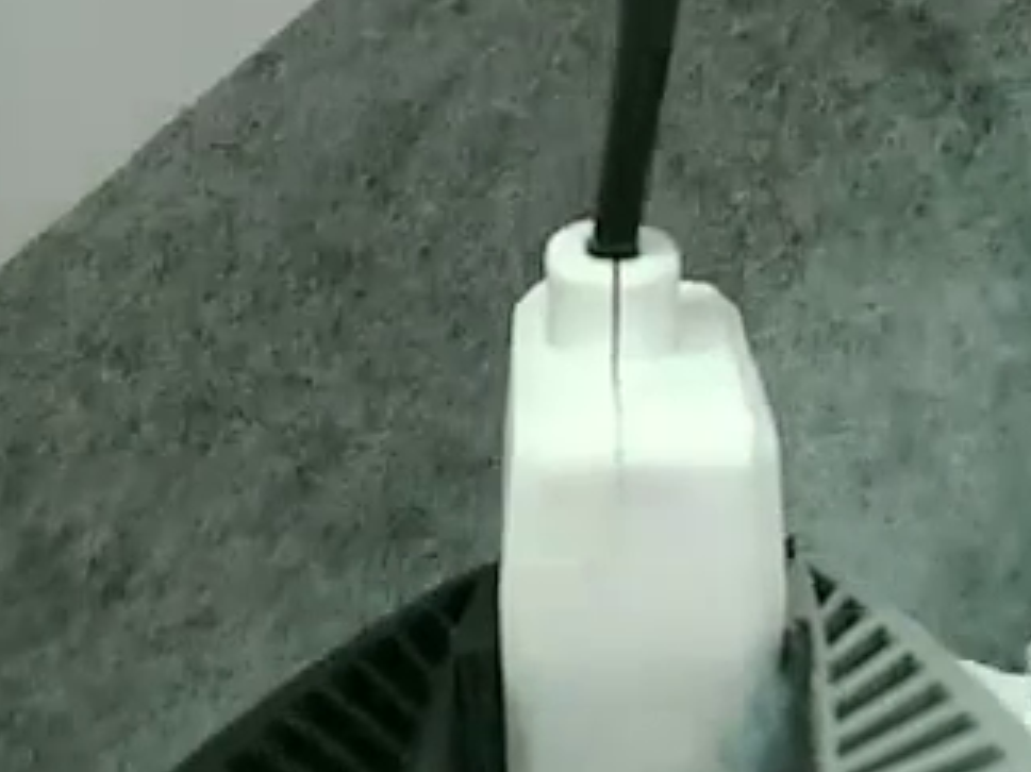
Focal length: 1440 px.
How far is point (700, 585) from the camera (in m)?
0.11
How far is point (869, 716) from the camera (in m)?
0.11
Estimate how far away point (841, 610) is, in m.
0.12
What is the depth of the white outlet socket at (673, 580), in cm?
11.7
